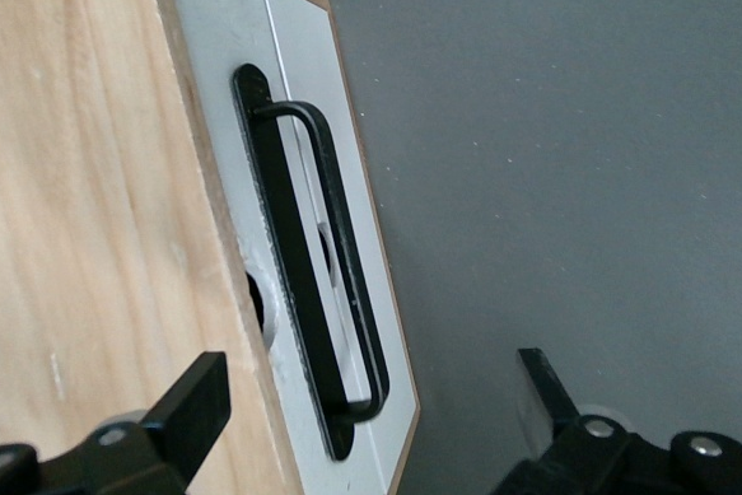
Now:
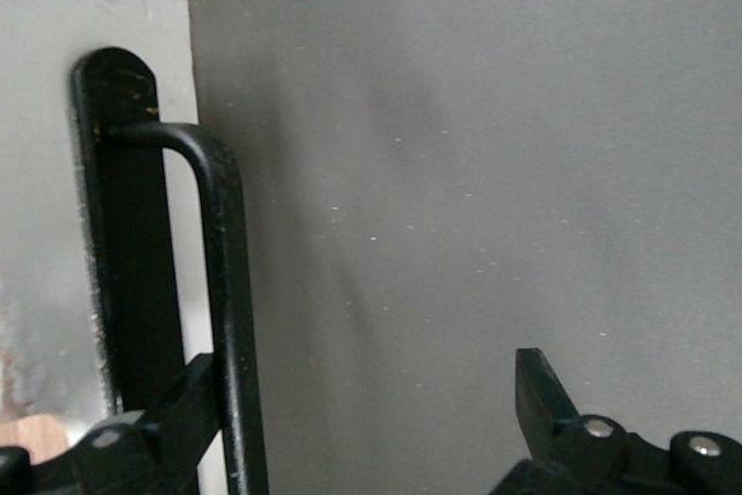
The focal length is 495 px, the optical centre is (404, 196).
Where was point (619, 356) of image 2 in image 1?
[717, 213]
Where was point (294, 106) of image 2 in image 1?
[428, 71]
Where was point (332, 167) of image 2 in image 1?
[466, 112]
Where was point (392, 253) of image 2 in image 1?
[524, 170]
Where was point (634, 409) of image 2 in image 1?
[736, 251]
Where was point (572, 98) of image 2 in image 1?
[648, 21]
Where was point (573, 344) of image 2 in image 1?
[680, 210]
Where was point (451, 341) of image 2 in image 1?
[582, 229]
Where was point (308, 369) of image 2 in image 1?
[469, 277]
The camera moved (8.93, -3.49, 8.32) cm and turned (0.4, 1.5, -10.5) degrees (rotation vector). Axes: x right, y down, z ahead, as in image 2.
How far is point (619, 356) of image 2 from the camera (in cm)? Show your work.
Match in image 1: (717, 213)
Lens distortion: small
With the camera's turn undone = (717, 213) rotated by (-0.4, -1.5, 10.5) degrees = (691, 271)
Disparity in y = 271 − 356 = -85 px
Pixels from centre = 271 − 196 = 75 px
Depth = (focal length × move down − pixels from centre × move ahead) ÷ disparity = (495 × (-3.49) − 75 × 8.32) ÷ (-85) = (-1727.55 − 624) ÷ (-85) = -2351.55 ÷ (-85) = 27.7 cm
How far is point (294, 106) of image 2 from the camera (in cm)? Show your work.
Match in image 1: (428, 71)
Lens distortion: small
With the camera's turn undone = (428, 71) rotated by (-0.4, -1.5, 10.5) degrees = (437, 80)
Disparity in x = 437 − 294 = 143 px
Pixels from centre = 437 − 404 = 33 px
Depth = (focal length × move right − pixels from centre × move ahead) ÷ disparity = (495 × 8.93 − 33 × 8.32) ÷ 143 = (4420.35 − 274.56) ÷ 143 = 4145.79 ÷ 143 = 29.0 cm
